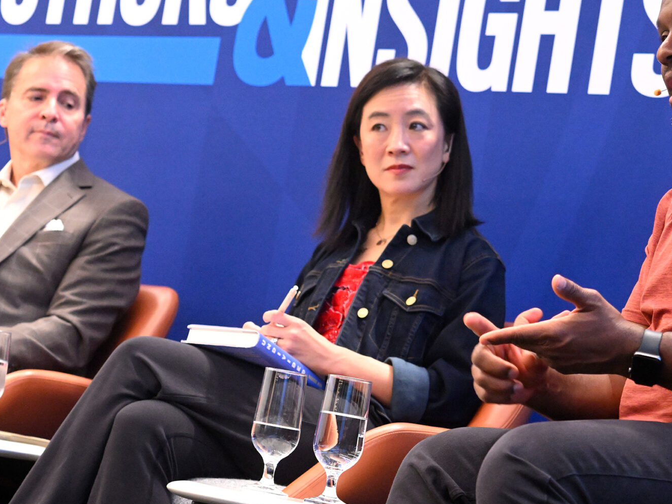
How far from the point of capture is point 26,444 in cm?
252

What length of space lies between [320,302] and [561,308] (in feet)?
2.12

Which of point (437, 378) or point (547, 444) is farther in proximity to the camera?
point (437, 378)

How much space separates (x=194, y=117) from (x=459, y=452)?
6.87ft

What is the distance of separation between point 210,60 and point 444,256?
52.4 inches

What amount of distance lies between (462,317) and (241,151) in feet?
3.90

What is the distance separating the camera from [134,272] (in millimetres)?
3468

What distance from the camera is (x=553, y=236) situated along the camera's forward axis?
324 cm

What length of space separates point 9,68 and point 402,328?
1.69 meters

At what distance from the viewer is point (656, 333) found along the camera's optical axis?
1.88 m

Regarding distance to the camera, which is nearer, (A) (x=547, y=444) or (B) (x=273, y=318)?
(A) (x=547, y=444)

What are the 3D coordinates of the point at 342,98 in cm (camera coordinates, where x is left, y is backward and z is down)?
(-2, -360, -44)

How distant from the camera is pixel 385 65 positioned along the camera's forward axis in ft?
9.95

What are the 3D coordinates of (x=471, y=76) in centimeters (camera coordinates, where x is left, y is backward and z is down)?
(-36, -340, -47)

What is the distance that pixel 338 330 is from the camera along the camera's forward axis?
286cm

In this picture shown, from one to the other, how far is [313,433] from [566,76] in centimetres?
125

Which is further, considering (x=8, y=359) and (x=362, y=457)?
(x=8, y=359)

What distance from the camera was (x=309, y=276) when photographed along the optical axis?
303 cm

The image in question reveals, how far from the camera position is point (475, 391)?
2.54m

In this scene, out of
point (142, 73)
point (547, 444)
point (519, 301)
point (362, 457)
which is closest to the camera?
point (547, 444)

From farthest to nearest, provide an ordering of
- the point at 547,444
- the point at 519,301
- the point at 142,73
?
the point at 142,73
the point at 519,301
the point at 547,444

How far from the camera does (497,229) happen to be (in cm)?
332

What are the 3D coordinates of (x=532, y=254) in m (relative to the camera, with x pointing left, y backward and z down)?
(-0.50, -3.26, 0.01)
